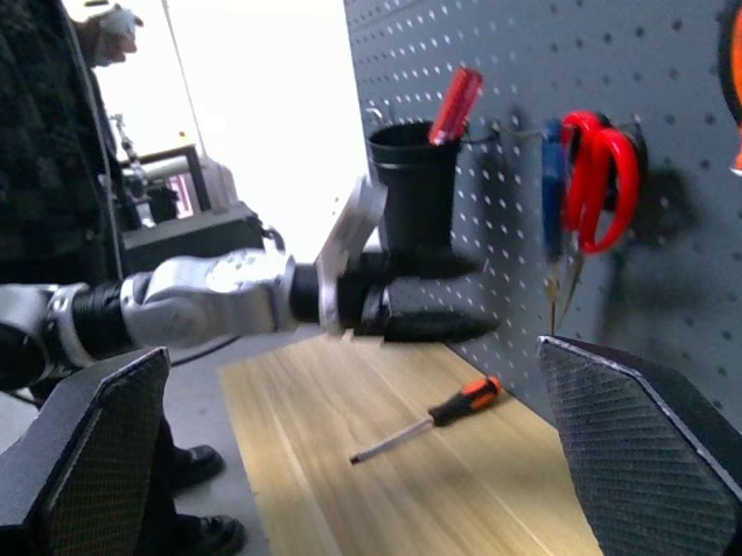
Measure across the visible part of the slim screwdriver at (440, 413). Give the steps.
Physical size ≈ 17.4 cm
Edge pixels: (354, 455), (501, 384)
Apparent size = sqrt((501 - 354)^2 + (455 - 384)^2) = 163 px
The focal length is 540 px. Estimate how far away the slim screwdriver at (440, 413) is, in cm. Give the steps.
Depth = focal length * physical size / apparent size = 540 * 17.4 / 163 = 57.6 cm
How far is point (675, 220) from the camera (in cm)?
32.9
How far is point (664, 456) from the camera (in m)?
0.068
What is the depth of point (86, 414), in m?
0.071
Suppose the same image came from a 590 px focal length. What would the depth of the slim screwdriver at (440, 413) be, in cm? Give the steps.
Depth = focal length * physical size / apparent size = 590 * 17.4 / 163 = 63.0 cm
